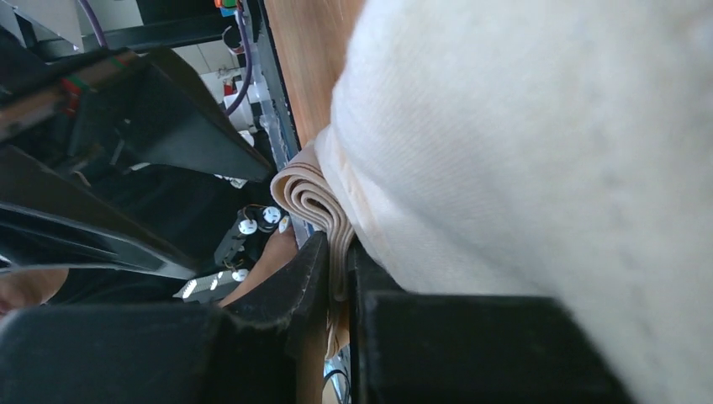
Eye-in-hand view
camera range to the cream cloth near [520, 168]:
5 cm
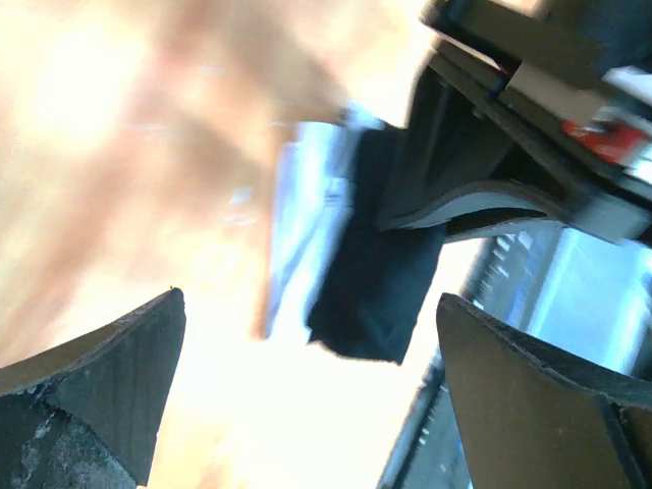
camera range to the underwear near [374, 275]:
20 cm
